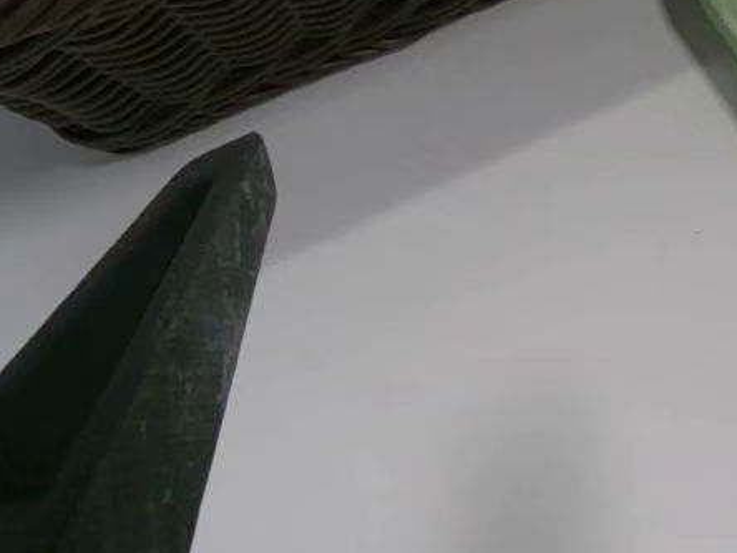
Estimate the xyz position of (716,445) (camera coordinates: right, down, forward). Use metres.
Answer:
(0.080, 0.039, 0.238)

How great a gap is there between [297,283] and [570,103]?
0.285 ft

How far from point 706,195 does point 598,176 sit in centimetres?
2.9

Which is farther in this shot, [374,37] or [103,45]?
[374,37]

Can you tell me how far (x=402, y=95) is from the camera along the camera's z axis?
0.301 metres

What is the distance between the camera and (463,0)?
0.296 m

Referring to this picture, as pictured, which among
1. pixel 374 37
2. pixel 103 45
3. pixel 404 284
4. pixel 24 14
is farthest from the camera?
pixel 374 37

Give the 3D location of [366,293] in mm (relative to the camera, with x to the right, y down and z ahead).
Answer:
(1, 4, 277)

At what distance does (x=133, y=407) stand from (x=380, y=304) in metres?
0.187

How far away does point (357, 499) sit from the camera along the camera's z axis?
10.02 inches

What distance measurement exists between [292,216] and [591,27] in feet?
0.324

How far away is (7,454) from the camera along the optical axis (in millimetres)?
85

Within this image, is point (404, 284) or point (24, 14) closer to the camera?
point (24, 14)

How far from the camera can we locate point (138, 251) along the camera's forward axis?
10.5 cm

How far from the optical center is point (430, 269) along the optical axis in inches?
10.85

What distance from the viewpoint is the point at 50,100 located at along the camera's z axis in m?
0.261

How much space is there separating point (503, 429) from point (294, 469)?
50mm

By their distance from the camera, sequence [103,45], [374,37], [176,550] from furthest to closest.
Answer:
[374,37]
[103,45]
[176,550]

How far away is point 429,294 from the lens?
272 mm

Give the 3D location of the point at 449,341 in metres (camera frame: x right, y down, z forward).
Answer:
(0.021, 0.016, 0.266)

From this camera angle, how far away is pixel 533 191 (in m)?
0.278

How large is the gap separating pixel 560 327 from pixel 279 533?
80 millimetres

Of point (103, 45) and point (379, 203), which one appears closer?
point (103, 45)
